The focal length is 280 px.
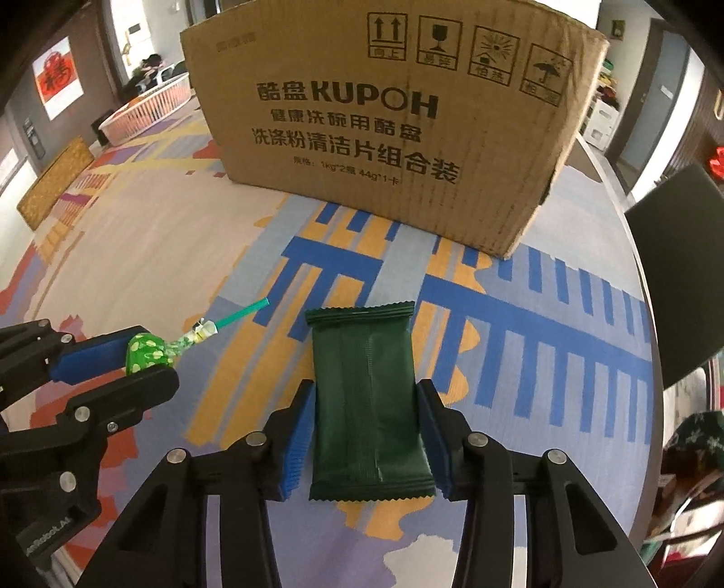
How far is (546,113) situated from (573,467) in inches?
4.96

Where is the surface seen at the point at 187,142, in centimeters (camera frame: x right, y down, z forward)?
(-24.7, -23.3, 27.3)

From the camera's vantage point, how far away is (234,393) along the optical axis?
0.126 meters

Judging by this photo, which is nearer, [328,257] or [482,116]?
[482,116]

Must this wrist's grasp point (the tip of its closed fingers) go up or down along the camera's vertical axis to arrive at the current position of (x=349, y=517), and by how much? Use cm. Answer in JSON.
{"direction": "down", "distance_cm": 5.5}

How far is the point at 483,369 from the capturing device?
131mm

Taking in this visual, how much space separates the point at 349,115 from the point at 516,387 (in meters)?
0.163

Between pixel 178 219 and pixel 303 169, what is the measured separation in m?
0.124

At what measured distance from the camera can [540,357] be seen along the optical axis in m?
0.132

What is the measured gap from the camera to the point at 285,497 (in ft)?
0.207

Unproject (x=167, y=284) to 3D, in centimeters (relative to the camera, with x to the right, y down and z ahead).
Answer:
(-13.9, -1.9, 15.9)

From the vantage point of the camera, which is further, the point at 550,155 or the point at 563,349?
the point at 563,349

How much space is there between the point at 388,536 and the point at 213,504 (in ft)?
0.283

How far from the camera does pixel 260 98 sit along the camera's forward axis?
0.119 metres

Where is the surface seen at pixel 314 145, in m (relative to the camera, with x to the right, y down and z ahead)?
(-0.030, -0.098, 0.143)

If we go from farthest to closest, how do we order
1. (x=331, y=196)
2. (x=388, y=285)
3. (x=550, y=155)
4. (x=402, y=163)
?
(x=331, y=196) → (x=388, y=285) → (x=402, y=163) → (x=550, y=155)

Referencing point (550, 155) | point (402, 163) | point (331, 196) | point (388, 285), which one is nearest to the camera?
point (550, 155)

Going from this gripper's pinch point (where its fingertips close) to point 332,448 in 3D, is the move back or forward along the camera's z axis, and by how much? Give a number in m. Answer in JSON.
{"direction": "back", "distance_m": 0.024}

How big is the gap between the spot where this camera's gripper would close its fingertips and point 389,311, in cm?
3.8

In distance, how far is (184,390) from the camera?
0.126 metres

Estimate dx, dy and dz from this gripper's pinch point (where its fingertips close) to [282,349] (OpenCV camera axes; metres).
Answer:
(-0.044, -0.017, 0.008)

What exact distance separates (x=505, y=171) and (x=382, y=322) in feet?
0.309

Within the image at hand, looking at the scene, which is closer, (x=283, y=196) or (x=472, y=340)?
(x=472, y=340)

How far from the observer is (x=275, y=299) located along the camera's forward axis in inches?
5.96

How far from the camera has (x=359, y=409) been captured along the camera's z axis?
11.2 cm

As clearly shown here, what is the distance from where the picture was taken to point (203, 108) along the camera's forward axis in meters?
0.133

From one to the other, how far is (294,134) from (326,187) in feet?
0.145
